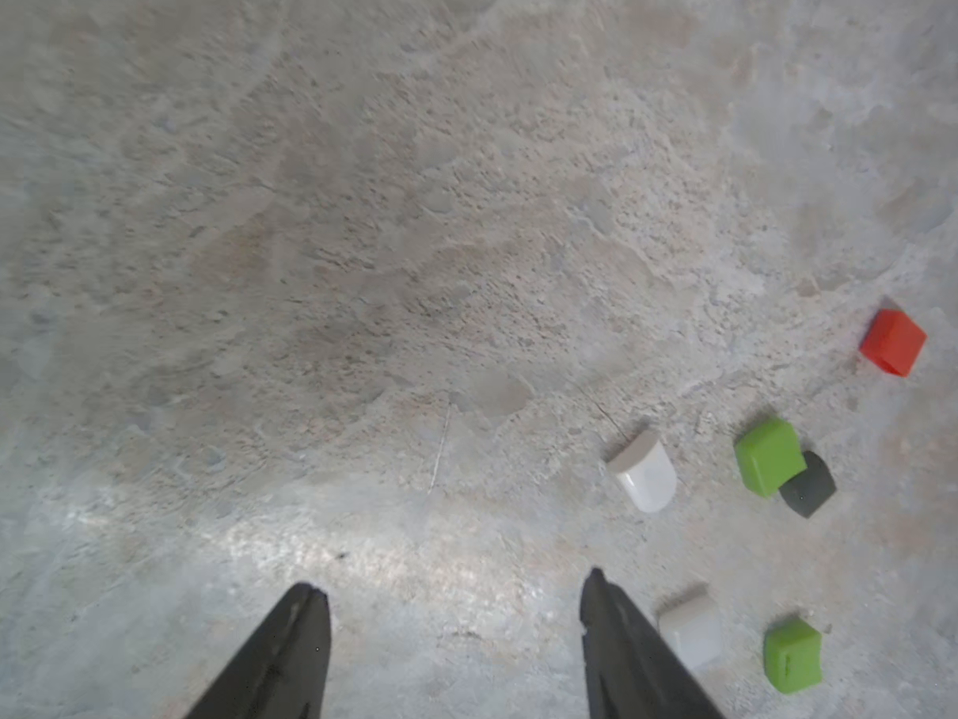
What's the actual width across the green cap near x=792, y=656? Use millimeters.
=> Approx. 21 millimeters.
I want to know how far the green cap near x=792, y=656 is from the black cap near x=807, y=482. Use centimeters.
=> Approx. 5.7 centimeters.
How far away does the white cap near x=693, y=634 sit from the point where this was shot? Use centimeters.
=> Approx. 17.0 centimeters.
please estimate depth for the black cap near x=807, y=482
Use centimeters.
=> Approx. 17.1 centimeters.
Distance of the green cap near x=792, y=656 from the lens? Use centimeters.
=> Approx. 17.8 centimeters.
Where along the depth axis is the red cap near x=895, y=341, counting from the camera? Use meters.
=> Approx. 0.173 meters.
